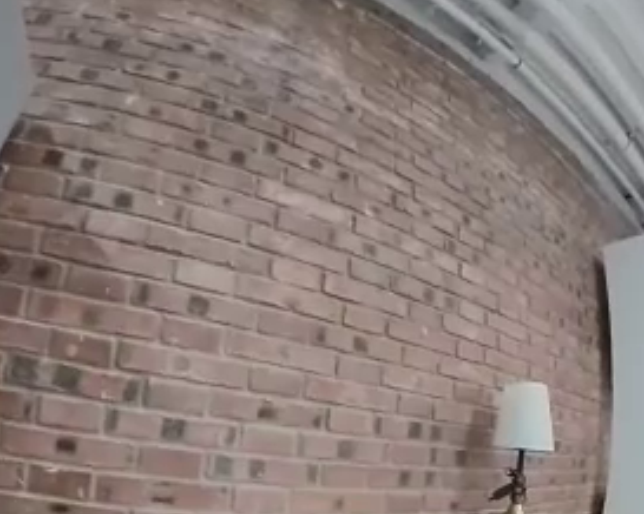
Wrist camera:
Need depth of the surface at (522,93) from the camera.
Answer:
1.70 meters
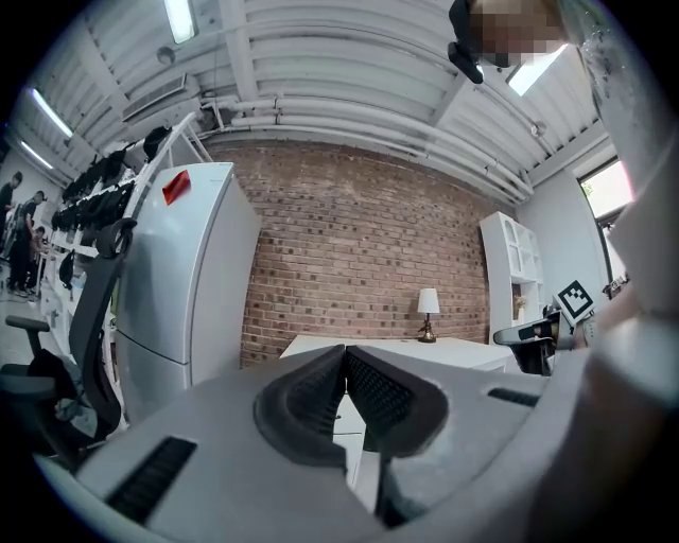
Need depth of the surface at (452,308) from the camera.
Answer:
1.21 meters
